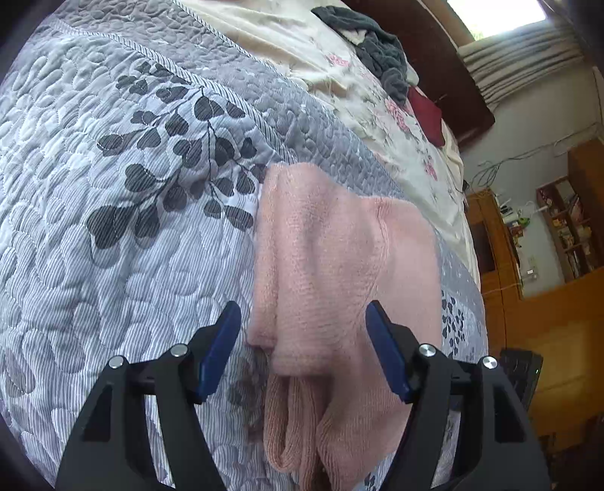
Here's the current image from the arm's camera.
[INFO] the point at (136, 150) camera distance: 4.5 in
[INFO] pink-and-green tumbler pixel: no pink-and-green tumbler visible
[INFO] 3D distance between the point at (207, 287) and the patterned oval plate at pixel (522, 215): not in frame
[INFO] the point at (151, 137)–the point at (452, 204) distance: 38.2 in
[INFO] deeper object, the grey leaf-patterned quilt at pixel (113, 227) vs the point at (191, 324): the point at (191, 324)
